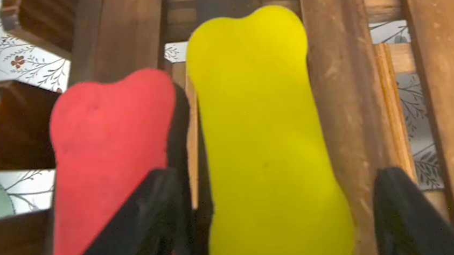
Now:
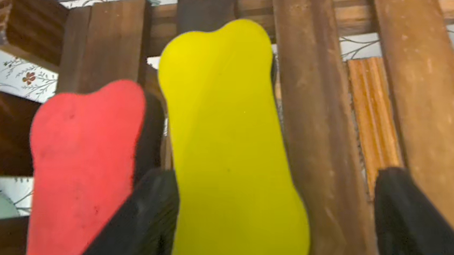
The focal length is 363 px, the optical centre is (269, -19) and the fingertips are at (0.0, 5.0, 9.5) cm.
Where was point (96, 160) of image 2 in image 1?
[124, 153]
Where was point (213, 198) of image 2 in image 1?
[251, 193]
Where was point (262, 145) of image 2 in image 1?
[301, 136]
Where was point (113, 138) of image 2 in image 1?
[141, 130]
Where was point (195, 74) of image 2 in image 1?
[227, 62]
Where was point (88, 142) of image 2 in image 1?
[114, 134]
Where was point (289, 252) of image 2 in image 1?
[333, 247]
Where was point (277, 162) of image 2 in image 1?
[317, 154]
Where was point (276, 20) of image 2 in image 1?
[302, 6]
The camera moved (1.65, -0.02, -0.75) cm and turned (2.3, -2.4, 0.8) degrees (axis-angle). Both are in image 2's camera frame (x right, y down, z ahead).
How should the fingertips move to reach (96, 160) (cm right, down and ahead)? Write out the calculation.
In image 1: (124, 153)
Lens distortion: small
With the camera's turn undone = (124, 153) rotated by (-2.3, 2.4, -0.8) degrees = (141, 170)
Shift in x = 141 - 96 = 45 px
Pixels from centre = 141 - 269 = -128 px
Depth = (focal length * move right - pixels from centre * move ahead) / shift = (363 * 1.65 - (-128) * (-0.75)) / 45 = (598.95 - 96) / 45 = 502.95 / 45 = 11.2 cm
Right of the camera ≈ -5.4 cm
Down from the camera ≈ 5.2 cm
Offset = (right, down, depth) - fingertips = (-5.4, 5.2, 11.2) - (0.0, 5.0, 9.5) = (-5.4, 0.2, 1.7) cm
Between the fingers? no
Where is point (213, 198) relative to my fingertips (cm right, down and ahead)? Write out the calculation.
In image 1: (251, 193)
Lens distortion: small
With the camera's turn undone = (251, 193) rotated by (-2.3, 2.4, -0.8) degrees = (269, 213)
Shift in x = 269 - 213 = 56 px
Pixels from centre = 269 - 269 = 0 px
Depth = (focal length * move right - pixels from centre * move ahead) / shift = (363 * 1.65 - 0 * (-0.75)) / 56 = (598.95 - 0) / 56 = 598.95 / 56 = 10.7 cm
Right of the camera ≈ -1.7 cm
Down from the camera ≈ 6.0 cm
Offset = (right, down, depth) - fingertips = (-1.7, 6.0, 10.7) - (0.0, 5.0, 9.5) = (-1.7, 1.0, 1.2) cm
Between the fingers? maybe
